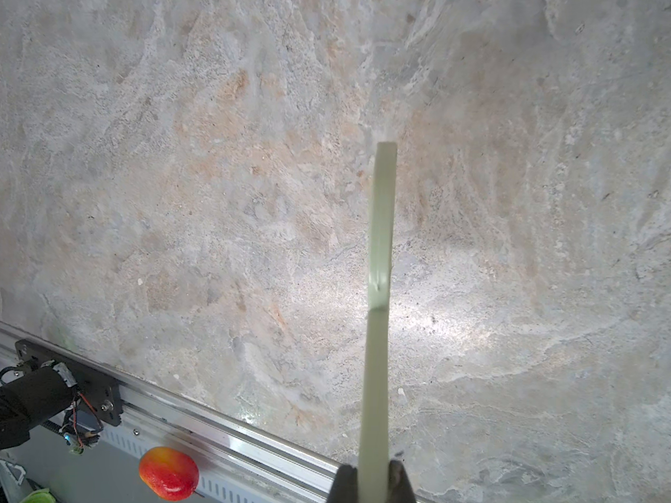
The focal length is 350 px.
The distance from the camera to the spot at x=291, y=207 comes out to thirty centimetres.
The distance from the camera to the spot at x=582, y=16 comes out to nineteen centimetres.
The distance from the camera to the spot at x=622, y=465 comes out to twenty-three centimetres.
